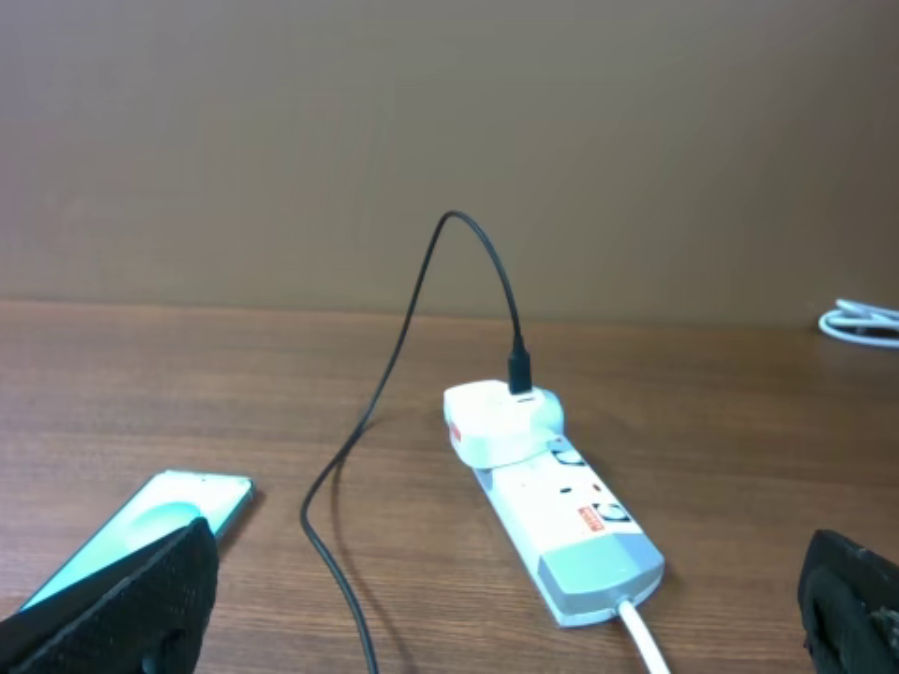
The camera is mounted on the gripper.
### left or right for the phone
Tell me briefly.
Left for the phone.

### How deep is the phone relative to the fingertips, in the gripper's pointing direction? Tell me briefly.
That'd be 22.0 cm.

